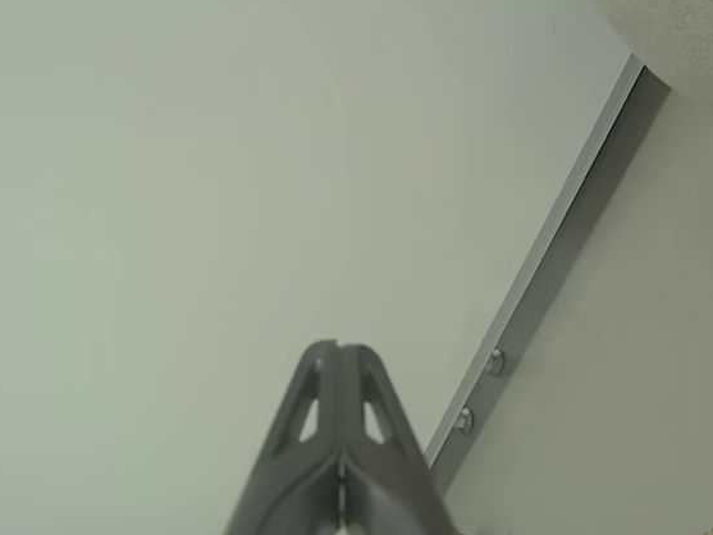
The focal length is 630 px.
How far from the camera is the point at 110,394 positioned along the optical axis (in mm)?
714

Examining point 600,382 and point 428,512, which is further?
point 600,382

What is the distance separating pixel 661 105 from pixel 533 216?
182 millimetres

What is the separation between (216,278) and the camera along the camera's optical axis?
67.7cm

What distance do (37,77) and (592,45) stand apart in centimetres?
52.8

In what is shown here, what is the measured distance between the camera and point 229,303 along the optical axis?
27.34 inches

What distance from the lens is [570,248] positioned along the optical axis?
0.801 meters

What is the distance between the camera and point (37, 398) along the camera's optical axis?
69.3 cm

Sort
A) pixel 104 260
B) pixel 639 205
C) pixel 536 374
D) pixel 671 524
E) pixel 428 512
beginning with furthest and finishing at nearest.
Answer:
pixel 536 374 > pixel 639 205 > pixel 104 260 > pixel 671 524 > pixel 428 512

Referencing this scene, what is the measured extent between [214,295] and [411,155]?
26.0 cm

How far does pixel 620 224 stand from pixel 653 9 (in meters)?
0.463

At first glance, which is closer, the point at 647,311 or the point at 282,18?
the point at 282,18

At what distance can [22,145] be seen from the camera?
22.59 inches

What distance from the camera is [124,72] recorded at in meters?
0.569

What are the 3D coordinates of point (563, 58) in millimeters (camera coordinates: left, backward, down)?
(-205, -644, -206)

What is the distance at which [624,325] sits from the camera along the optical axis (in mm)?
682

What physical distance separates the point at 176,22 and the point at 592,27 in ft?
1.304

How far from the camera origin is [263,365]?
0.739 m

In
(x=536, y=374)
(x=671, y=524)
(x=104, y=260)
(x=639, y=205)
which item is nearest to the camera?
(x=671, y=524)

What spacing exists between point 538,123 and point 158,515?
0.678 meters

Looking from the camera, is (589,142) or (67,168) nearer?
(67,168)

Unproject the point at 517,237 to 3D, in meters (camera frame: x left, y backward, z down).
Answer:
(-0.183, -0.728, -0.033)

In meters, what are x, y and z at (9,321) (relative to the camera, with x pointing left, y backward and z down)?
(0.372, -0.645, 0.058)
